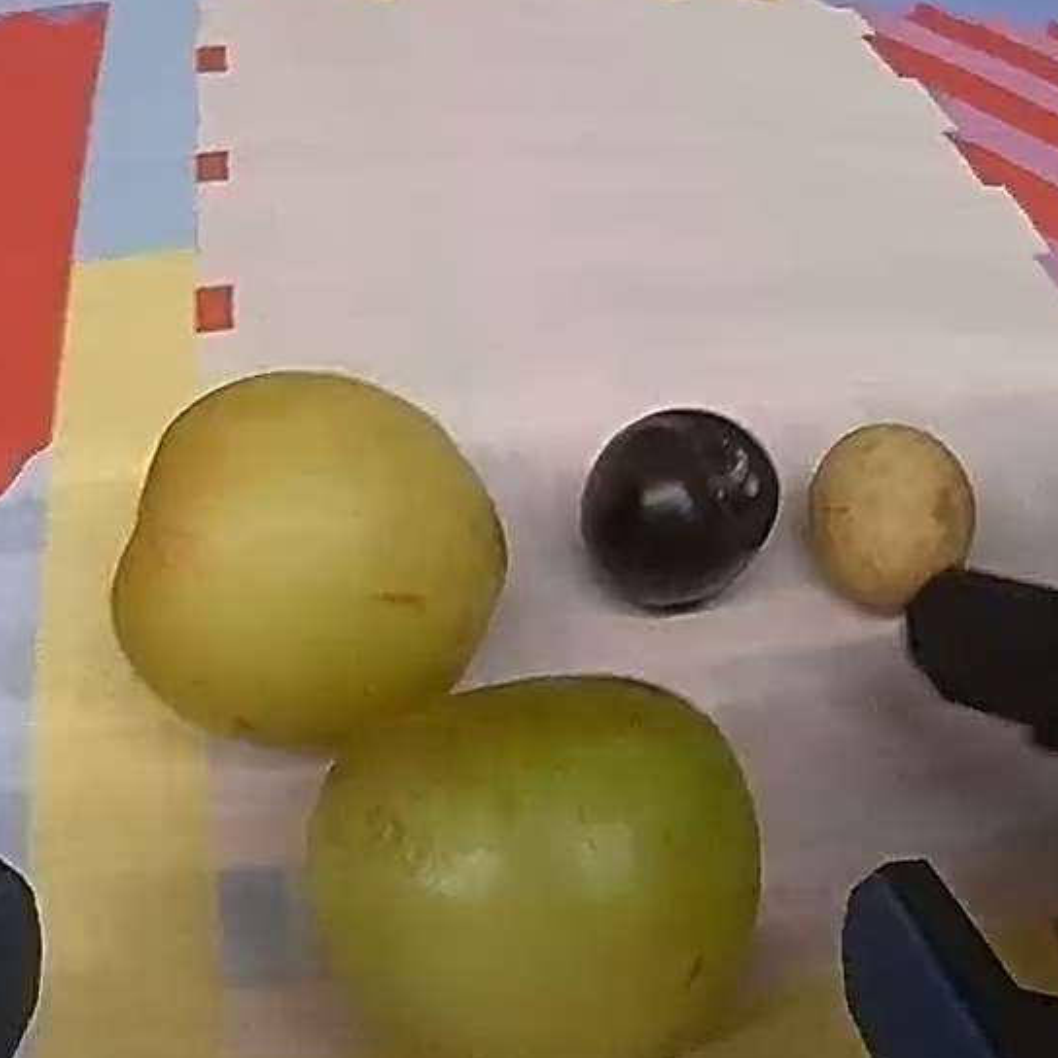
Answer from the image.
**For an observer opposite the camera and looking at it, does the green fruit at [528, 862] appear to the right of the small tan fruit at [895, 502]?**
yes

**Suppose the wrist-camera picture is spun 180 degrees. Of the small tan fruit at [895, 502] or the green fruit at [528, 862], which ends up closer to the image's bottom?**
the small tan fruit

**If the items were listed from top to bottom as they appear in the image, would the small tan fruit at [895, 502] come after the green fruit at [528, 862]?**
no

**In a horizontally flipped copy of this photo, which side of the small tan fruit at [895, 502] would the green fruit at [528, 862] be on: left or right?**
right

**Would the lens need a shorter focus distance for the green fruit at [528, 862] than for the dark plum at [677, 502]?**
yes

